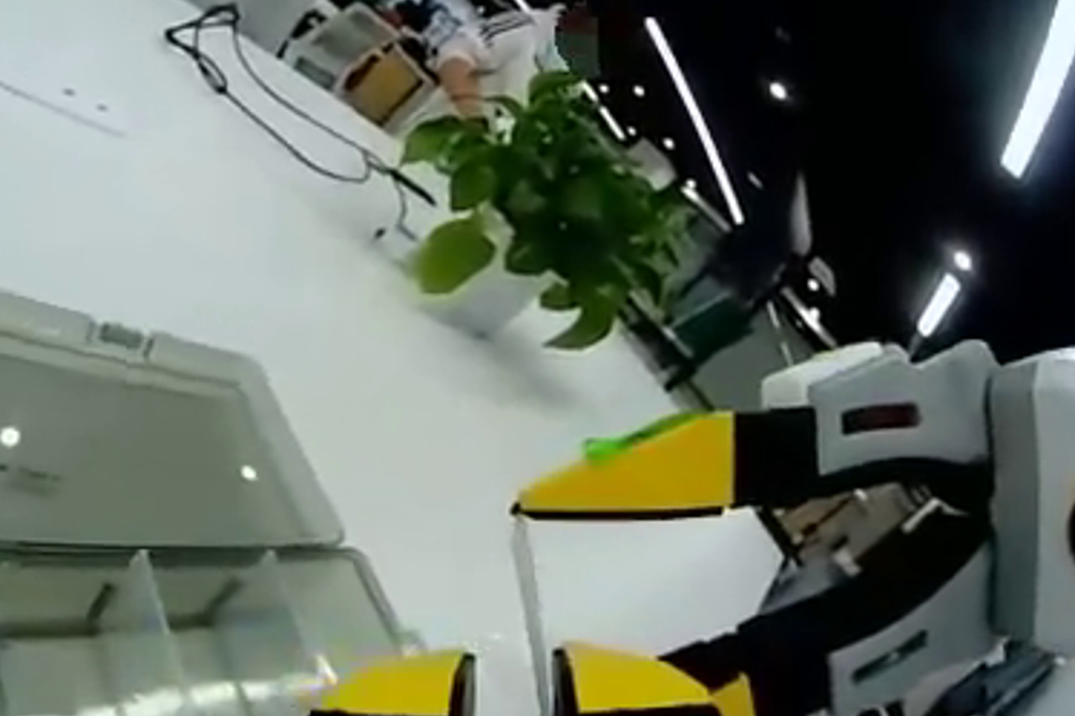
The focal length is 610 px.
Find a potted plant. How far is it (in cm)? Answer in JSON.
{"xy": [547, 196], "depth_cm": 61.1}
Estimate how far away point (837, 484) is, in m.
0.125
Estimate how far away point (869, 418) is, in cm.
12.6
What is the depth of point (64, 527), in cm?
15.2
